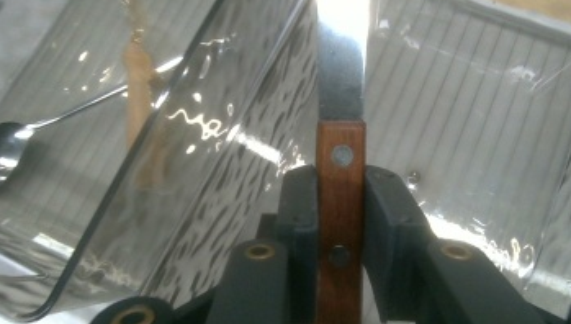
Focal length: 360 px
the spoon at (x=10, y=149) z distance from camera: 22.2 centimetres
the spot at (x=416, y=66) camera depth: 21.5 centimetres
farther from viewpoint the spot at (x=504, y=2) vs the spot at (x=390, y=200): the spot at (x=504, y=2)
